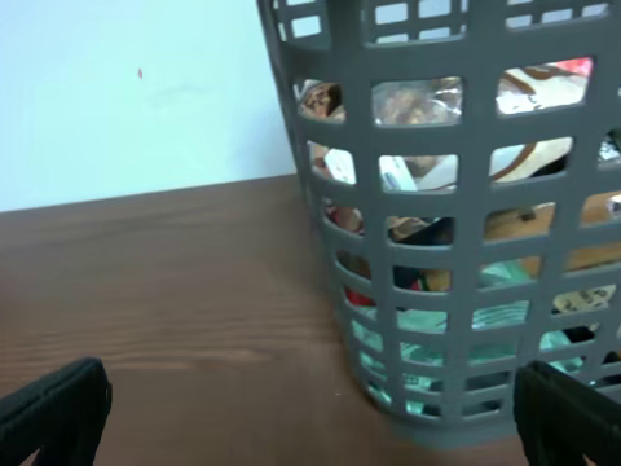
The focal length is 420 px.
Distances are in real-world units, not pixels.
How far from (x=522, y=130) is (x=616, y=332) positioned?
0.429 ft

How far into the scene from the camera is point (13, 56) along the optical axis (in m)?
0.536

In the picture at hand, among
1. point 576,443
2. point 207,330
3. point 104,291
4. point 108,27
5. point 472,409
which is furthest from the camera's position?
point 108,27

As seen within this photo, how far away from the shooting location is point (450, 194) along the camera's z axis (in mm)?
131

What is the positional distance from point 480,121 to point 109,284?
1.373 feet

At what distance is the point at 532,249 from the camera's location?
14.7 centimetres

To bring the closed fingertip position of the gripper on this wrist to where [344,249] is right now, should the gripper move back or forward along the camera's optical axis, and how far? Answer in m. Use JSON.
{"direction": "forward", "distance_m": 0.074}

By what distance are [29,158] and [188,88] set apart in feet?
0.864

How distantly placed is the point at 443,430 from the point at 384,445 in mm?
36

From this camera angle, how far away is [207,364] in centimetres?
32.5

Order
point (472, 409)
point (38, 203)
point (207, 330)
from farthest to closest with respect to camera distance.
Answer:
point (38, 203) > point (207, 330) > point (472, 409)

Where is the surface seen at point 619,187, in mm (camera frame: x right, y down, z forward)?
(100, -15, 135)

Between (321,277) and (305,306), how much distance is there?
41 millimetres

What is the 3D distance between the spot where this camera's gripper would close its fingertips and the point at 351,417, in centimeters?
19.6

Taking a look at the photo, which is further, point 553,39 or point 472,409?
point 472,409

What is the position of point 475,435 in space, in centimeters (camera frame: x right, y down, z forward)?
(9.6, 11.8, 24.3)

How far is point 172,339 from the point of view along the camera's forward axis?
1.159 feet

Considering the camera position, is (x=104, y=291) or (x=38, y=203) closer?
(x=104, y=291)

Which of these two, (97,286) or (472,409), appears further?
(97,286)

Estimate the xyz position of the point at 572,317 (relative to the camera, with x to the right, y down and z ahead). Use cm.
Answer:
(11.2, 3.6, 17.8)

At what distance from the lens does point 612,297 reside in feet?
0.567

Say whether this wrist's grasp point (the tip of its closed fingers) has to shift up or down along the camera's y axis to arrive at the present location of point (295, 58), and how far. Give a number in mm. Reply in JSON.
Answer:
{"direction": "up", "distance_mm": 85}

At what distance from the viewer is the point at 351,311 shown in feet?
0.660

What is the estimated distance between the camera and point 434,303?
0.535ft

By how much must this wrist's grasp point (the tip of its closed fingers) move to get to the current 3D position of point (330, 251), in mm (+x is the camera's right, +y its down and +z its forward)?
(10, -26, 87)

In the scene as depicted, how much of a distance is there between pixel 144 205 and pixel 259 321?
1.074 feet

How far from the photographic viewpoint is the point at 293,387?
297mm
